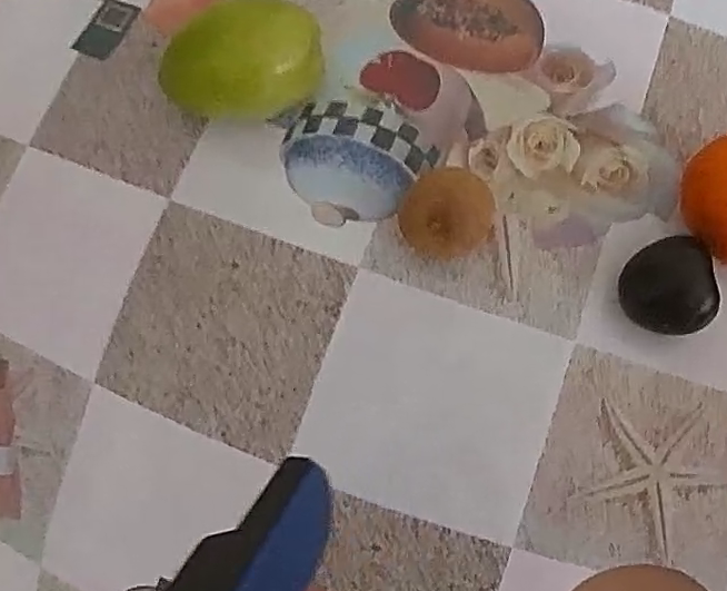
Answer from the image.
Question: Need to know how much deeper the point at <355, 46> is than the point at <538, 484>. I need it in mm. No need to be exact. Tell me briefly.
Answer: Something like 39 millimetres.

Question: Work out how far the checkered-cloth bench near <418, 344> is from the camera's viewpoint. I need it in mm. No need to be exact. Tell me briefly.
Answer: The camera is 195 millimetres from the checkered-cloth bench near <418, 344>.

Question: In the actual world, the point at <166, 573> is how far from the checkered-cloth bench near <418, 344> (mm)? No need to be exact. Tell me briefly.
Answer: I'd say 103 millimetres.

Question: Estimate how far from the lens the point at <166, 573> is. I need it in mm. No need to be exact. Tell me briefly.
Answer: I'd say 186 millimetres.

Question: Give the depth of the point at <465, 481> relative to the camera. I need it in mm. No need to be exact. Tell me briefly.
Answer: Approximately 185 millimetres.

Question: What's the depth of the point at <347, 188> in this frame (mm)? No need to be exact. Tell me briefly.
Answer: The camera is 209 millimetres from the point at <347, 188>.

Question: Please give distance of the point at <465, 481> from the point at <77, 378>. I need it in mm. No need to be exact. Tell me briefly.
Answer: Looks like 123 millimetres.

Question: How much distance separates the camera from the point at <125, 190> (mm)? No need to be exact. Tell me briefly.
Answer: The depth is 217 millimetres.

